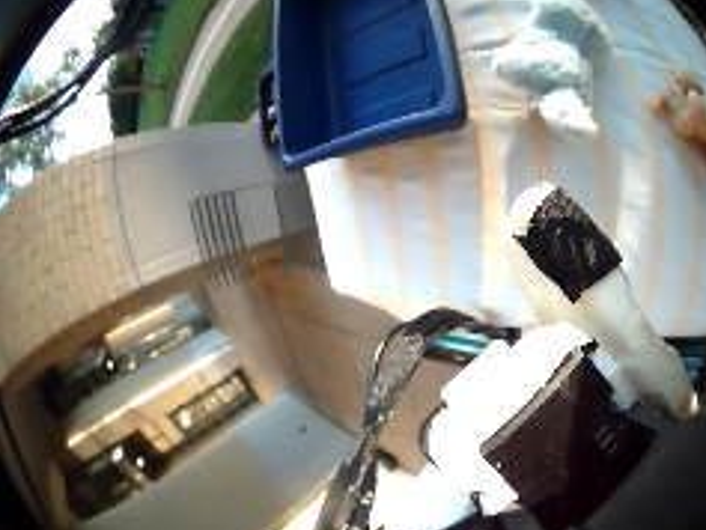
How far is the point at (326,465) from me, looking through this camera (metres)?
2.313 metres
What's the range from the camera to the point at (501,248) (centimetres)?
21.9 centimetres
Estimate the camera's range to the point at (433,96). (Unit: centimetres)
21.2 centimetres
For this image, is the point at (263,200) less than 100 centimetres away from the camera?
No
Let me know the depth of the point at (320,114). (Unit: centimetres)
30.1 centimetres
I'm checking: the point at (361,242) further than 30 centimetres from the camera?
Yes
